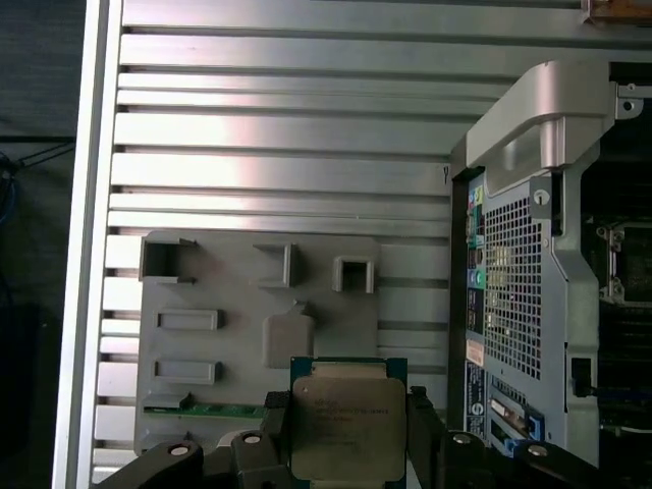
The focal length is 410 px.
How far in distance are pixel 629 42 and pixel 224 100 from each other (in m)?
0.391

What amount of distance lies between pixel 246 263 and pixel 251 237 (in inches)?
0.93

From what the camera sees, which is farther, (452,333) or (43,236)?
(43,236)

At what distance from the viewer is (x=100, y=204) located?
37.8 cm

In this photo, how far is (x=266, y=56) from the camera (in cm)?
38.5

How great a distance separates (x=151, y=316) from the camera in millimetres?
363

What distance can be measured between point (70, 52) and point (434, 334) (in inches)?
57.52

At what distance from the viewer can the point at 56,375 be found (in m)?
1.184

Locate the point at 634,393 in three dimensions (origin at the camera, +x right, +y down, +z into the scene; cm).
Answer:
(26.0, 12.2, 33.6)

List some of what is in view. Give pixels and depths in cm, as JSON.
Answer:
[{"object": "grey parts tray", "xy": [205, 295], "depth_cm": 36.4}, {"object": "cpu", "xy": [346, 420], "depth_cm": 14.9}]

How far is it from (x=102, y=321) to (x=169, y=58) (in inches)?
10.13

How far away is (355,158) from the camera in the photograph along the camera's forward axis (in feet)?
1.244

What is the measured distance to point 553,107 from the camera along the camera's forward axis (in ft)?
0.688

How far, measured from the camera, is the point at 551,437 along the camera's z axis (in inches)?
8.30

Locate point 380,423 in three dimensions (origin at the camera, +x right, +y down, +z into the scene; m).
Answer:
(0.021, 0.064, 0.148)

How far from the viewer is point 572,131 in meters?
0.210

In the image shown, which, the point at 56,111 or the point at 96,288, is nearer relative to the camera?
the point at 96,288

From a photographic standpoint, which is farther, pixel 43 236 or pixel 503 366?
pixel 43 236
